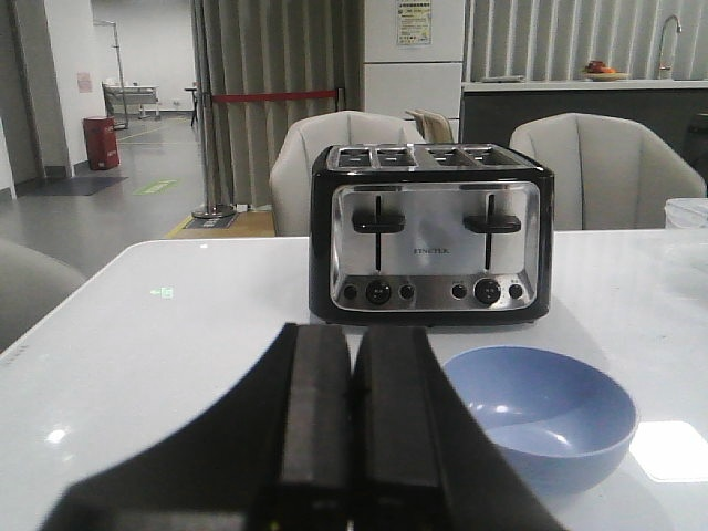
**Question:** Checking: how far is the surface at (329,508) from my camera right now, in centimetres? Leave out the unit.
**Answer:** 7.1

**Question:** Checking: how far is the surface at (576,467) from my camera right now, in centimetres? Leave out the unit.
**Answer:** 31.8

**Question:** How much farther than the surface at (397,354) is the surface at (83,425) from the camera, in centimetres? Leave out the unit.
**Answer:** 34.0

